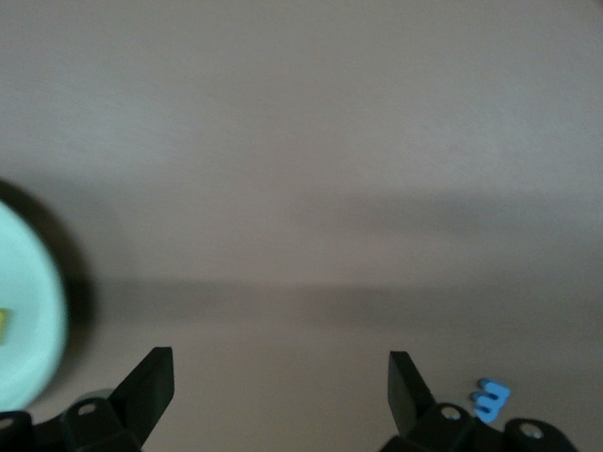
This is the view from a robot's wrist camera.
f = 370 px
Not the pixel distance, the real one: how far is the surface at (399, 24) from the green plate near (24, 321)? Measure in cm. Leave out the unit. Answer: 36.2
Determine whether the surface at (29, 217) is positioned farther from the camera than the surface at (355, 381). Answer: No.
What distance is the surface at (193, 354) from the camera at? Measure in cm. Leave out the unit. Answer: 29.9
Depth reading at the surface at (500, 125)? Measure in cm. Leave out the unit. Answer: 28.4
